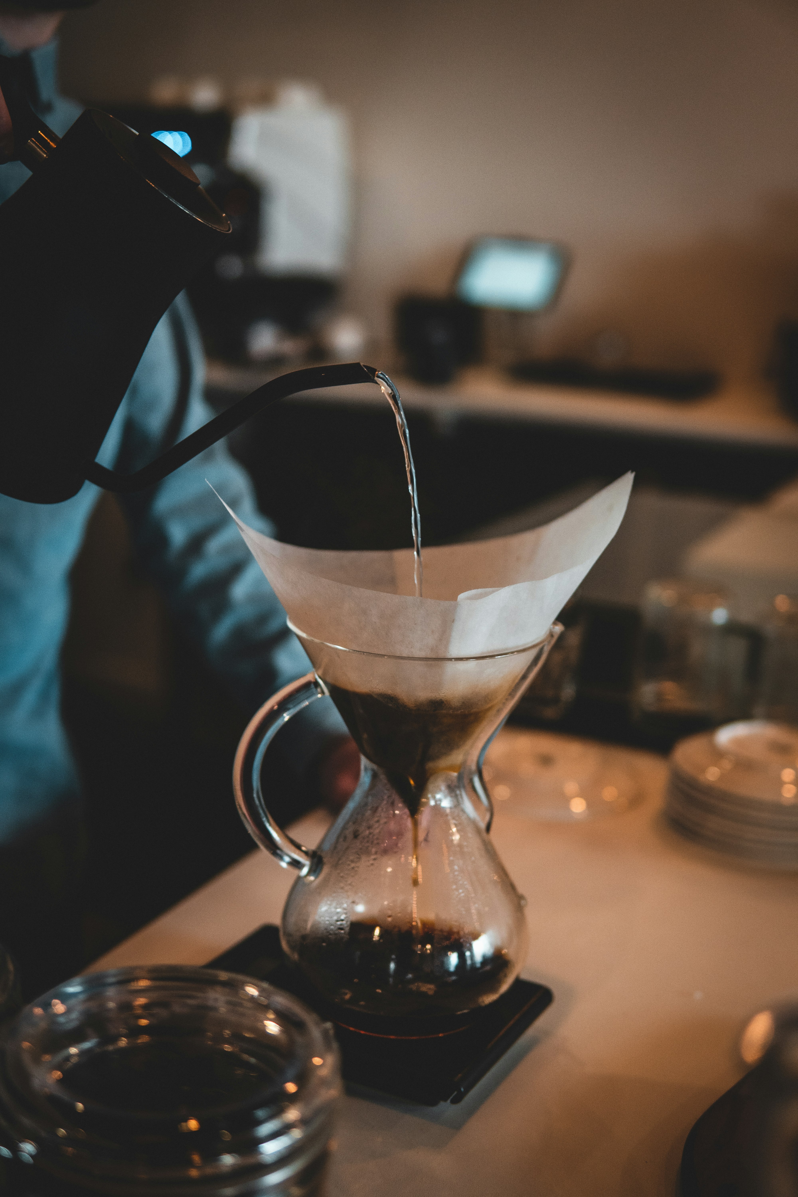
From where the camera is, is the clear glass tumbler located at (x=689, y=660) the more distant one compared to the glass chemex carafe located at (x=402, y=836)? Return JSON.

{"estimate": true}

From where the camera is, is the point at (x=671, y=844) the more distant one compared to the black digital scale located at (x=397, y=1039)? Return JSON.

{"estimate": true}

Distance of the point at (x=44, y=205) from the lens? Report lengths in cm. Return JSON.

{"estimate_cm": 80.6}

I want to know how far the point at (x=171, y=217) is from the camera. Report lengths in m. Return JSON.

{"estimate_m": 0.804}

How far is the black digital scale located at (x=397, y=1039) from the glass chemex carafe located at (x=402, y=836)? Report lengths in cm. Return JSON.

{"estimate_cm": 10.3}

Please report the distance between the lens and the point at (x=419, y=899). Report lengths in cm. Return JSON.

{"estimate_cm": 86.5}

